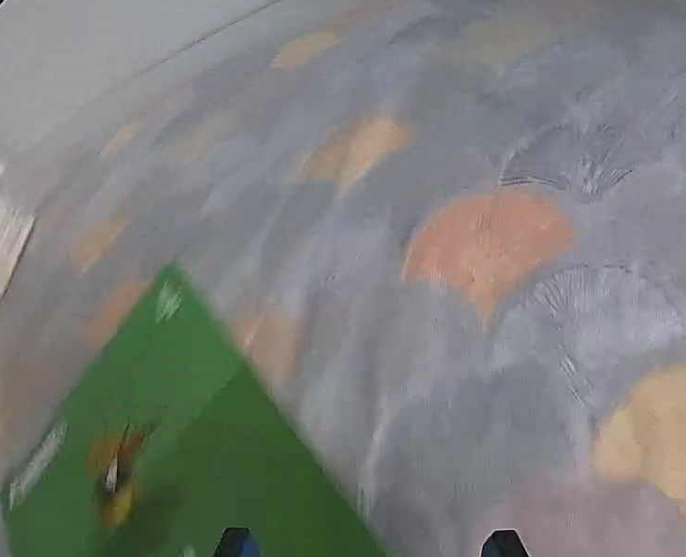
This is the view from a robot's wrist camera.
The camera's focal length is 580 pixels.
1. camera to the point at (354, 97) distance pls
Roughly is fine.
It's roughly 11 inches from the lens.
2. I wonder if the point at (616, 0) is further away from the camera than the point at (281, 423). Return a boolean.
true
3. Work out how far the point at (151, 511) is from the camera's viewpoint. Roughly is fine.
Estimated at 8 inches.
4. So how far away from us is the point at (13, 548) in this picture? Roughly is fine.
About 9 inches from the camera.
